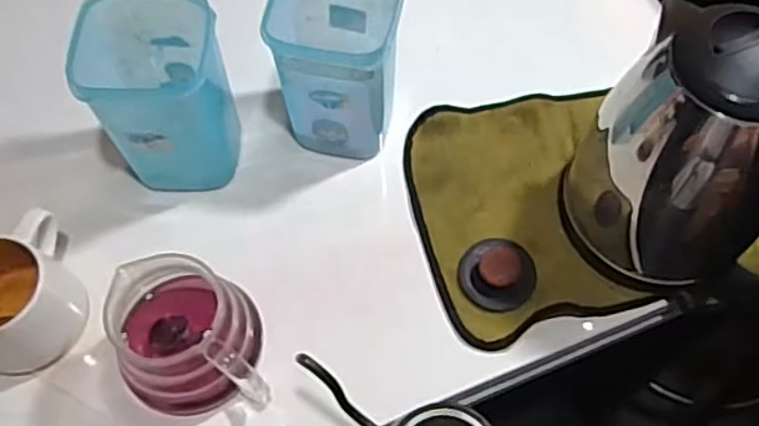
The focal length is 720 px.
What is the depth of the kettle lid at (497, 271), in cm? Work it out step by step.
Opposite edges: (457, 275), (536, 275)
Actual size ≈ 6.5 cm
Size in pixels = 536 - 457 = 79 px
Distance from the camera = focal length · actual size / size in pixels = 720 · 6.5 / 79 = 59.2 cm
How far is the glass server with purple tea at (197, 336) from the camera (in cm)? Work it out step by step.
Opposite edges: (105, 334), (263, 334)
Actual size ≈ 11.4 cm
Size in pixels = 263 - 105 = 158 px
Distance from the camera = focal length · actual size / size in pixels = 720 · 11.4 / 158 = 51.9 cm
